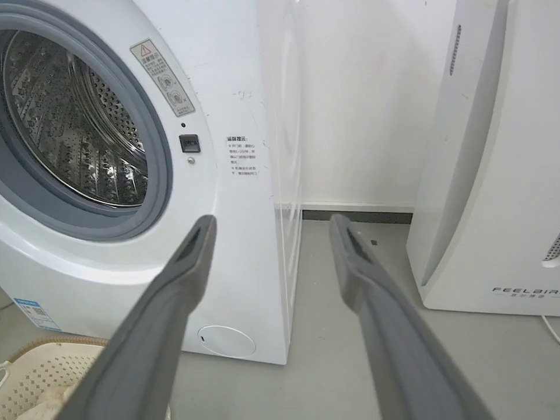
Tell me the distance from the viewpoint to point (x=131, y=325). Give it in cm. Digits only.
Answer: 7
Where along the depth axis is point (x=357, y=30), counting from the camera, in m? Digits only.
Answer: 0.67
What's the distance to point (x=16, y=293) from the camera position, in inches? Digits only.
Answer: 23
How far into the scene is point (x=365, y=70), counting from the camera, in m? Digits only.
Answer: 0.72
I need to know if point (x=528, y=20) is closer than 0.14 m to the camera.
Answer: No.
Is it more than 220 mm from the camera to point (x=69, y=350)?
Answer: Yes.
